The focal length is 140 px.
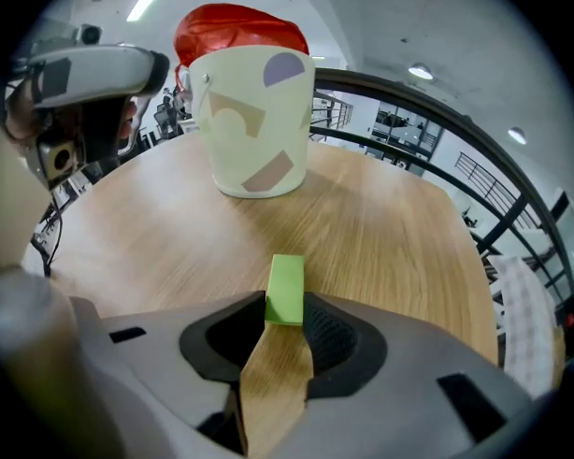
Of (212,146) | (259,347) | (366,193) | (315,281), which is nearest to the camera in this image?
(259,347)

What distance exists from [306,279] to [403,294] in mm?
119

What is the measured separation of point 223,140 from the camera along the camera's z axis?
0.496 feet

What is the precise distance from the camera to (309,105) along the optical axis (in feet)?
0.505

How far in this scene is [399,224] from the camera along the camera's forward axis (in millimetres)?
204

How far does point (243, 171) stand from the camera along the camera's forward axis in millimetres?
184

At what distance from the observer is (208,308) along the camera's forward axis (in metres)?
0.071

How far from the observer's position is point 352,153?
41.1cm

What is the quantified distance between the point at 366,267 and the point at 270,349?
0.134 metres

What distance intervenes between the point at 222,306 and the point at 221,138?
18.3cm

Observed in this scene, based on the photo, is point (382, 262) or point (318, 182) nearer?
point (382, 262)

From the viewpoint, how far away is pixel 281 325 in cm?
11.3

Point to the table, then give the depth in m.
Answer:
[393, 234], 0.190 m

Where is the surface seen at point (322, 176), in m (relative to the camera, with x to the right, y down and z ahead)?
(0.078, -0.115, 0.288)

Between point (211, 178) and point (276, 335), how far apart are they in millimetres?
296

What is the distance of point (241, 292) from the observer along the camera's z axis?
131 millimetres

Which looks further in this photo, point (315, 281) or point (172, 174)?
point (172, 174)

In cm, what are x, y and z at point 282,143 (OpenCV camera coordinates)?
(-0.5, -11.2, 16.7)

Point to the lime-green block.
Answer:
[286, 281]
